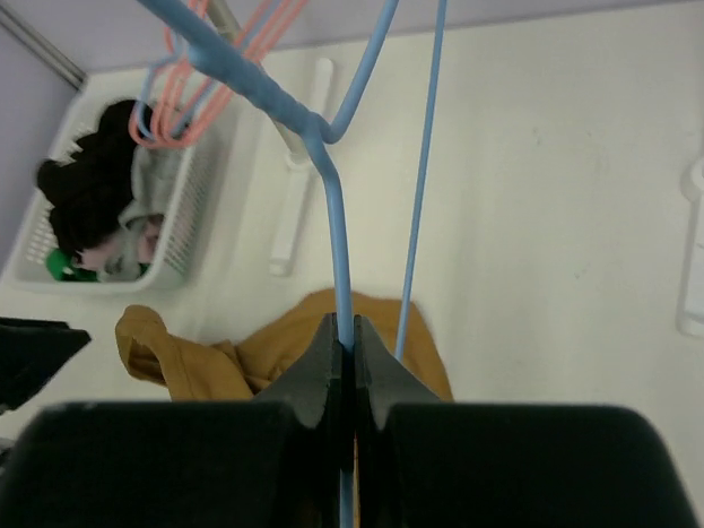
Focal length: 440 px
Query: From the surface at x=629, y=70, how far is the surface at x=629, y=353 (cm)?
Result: 38.2
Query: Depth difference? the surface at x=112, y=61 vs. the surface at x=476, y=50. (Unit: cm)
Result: 21.6
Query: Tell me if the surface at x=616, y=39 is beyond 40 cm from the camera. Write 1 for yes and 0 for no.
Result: 1
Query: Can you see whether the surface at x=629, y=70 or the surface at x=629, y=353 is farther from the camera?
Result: surface at x=629, y=70
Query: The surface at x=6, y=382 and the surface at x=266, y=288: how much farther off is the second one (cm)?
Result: 26.5
